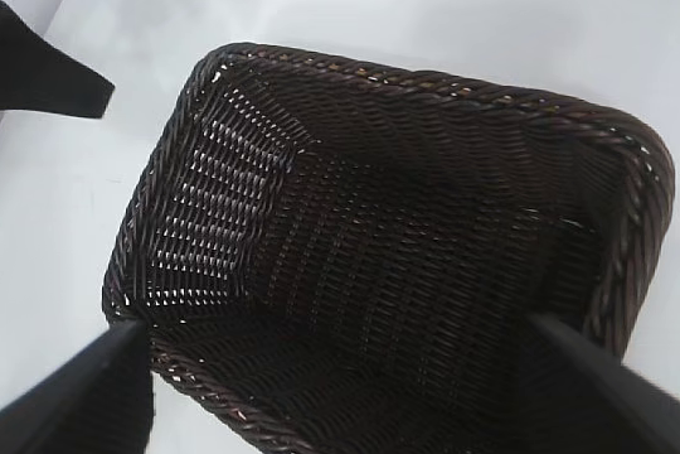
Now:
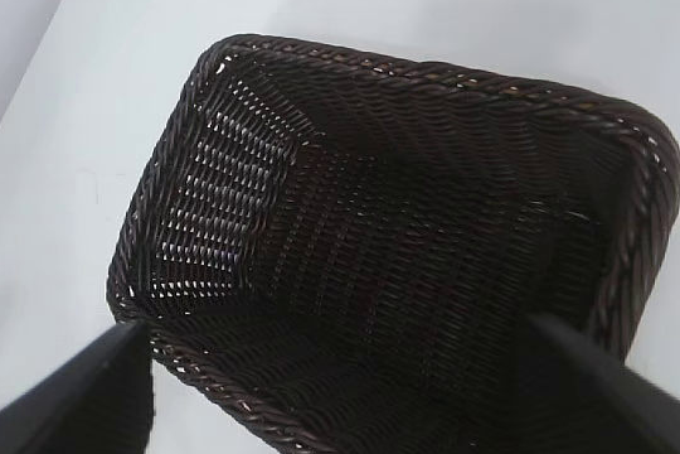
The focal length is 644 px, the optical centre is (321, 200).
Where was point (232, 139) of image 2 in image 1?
[228, 147]
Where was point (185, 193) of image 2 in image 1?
[181, 201]
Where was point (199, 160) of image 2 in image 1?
[195, 168]
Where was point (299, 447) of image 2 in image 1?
out of view
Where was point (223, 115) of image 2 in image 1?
[219, 123]
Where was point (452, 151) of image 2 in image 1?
[447, 159]
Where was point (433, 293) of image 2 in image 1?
[429, 300]
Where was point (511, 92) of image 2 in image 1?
[505, 101]
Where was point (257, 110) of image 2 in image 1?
[253, 118]
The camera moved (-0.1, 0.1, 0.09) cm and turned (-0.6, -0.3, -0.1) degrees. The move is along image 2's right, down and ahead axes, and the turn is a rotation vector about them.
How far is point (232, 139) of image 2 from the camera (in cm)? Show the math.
Same point in image 1: (228, 147)
Lens distortion: small
Without the rotation = (228, 147) rotated by (0.6, 0.3, 0.1) degrees = (231, 140)
Shift in x = 231 - 232 = -1 px, too small to triangulate
Depth ~ 43.8 cm
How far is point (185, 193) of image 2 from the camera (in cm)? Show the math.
Same point in image 1: (181, 201)
Lens distortion: small
Without the rotation = (181, 201) rotated by (0.6, 0.3, 0.1) degrees = (185, 194)
Shift in y = 194 - 193 = 1 px, too small to triangulate
Depth ~ 42.3 cm
